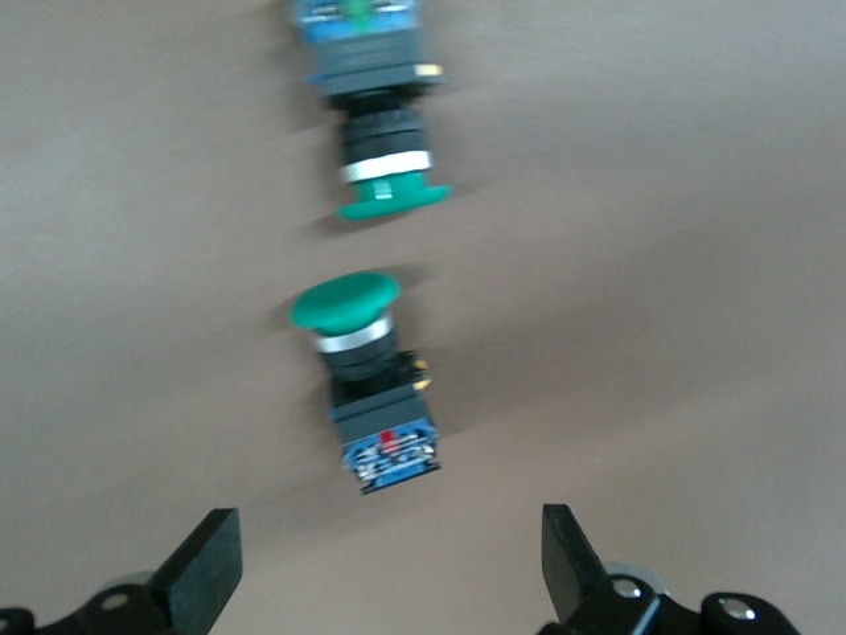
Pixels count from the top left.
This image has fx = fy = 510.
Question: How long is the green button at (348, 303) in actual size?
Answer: 41 mm

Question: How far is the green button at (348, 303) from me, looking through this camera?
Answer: 182 mm

